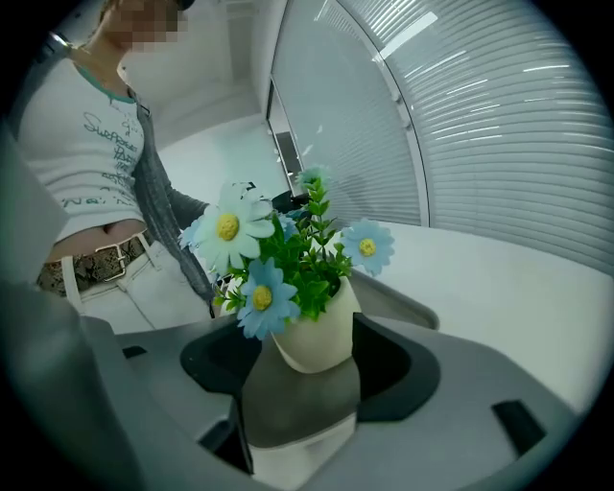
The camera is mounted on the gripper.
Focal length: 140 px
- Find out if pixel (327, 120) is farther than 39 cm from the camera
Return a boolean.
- true
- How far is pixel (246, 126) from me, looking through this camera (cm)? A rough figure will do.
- 186 cm
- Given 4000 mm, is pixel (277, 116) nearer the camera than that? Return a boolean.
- true
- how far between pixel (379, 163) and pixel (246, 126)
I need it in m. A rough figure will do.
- 2.41 m
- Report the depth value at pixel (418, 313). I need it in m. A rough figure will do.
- 0.14 m
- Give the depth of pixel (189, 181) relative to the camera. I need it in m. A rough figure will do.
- 1.83 m
